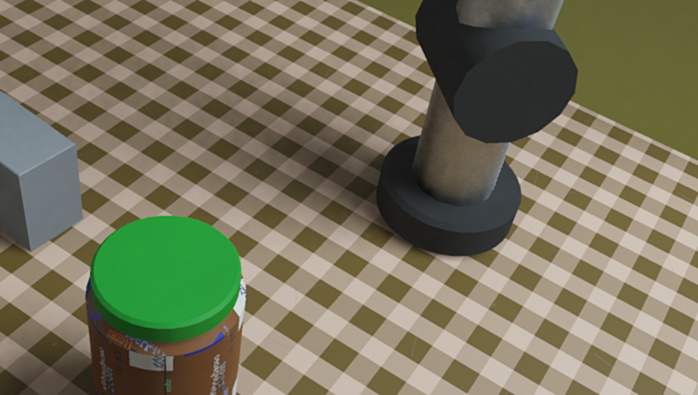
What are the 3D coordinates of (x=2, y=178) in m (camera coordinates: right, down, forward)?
(-0.232, -0.012, 0.575)

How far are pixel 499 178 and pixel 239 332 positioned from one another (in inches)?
11.95

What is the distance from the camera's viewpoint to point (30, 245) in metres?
0.605

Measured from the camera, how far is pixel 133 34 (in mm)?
814

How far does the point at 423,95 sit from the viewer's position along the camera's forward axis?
0.813 meters

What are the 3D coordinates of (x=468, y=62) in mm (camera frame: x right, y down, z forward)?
(76, -86, 547)

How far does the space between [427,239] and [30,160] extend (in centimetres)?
29.0

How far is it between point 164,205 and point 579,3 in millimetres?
2231

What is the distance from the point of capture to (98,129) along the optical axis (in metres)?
0.712

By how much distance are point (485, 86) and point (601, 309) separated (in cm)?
21.0

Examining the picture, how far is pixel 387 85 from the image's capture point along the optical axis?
816 mm

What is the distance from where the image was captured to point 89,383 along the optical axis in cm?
54.2

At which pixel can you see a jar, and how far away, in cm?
(165,309), 42.0 cm

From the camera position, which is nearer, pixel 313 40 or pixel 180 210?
pixel 180 210

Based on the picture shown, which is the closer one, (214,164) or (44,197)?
(44,197)

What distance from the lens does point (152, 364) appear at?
42.9 centimetres

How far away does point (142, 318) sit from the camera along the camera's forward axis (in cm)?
41.4

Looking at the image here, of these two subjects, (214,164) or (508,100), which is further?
(214,164)
